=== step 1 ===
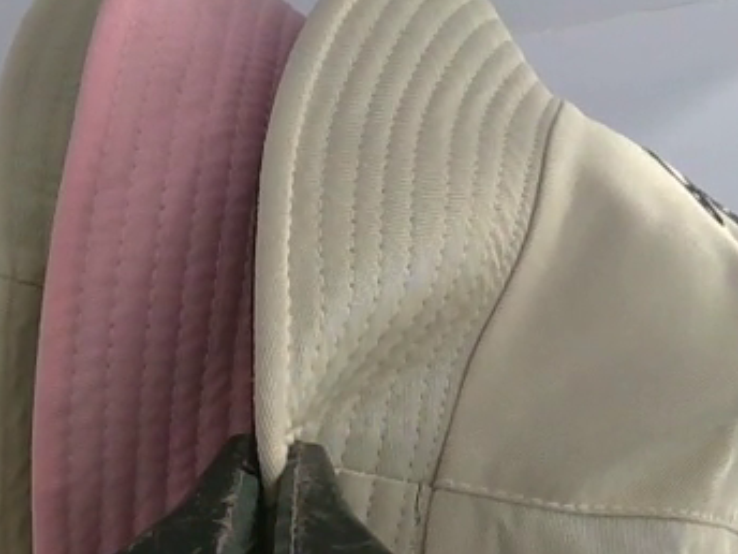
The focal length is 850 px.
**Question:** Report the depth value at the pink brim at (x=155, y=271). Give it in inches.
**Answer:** 6.3 in

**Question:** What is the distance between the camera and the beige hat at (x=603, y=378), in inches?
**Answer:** 7.8 in

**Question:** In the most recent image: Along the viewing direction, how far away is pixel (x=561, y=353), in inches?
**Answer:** 7.9 in

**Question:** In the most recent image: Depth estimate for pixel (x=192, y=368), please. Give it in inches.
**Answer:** 6.4 in

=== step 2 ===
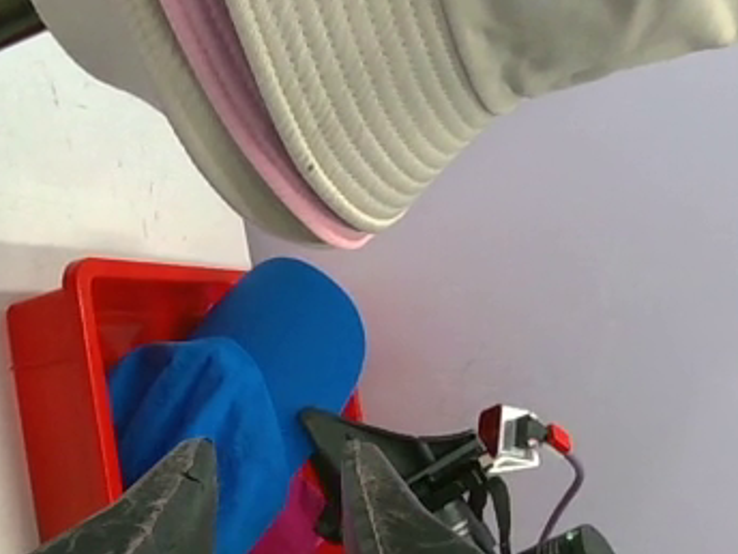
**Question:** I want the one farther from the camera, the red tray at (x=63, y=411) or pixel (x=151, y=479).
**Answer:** the red tray at (x=63, y=411)

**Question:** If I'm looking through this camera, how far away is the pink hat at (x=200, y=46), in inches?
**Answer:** 9.6 in

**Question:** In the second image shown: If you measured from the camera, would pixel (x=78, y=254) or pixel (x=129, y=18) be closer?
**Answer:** pixel (x=129, y=18)

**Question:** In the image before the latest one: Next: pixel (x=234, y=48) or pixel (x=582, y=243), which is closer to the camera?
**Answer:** pixel (x=234, y=48)

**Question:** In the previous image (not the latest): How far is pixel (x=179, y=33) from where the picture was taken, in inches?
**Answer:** 6.8 in

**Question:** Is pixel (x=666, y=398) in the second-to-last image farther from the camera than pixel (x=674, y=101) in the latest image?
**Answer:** nope

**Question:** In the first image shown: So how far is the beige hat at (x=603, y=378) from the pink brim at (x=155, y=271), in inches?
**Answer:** 4.2 in

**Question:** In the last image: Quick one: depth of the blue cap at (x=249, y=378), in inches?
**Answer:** 22.0 in

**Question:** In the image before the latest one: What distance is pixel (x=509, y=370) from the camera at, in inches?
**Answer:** 7.7 in

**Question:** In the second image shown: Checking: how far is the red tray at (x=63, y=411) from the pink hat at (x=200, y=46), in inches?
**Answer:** 13.1 in

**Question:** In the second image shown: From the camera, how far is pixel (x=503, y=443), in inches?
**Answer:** 23.4 in

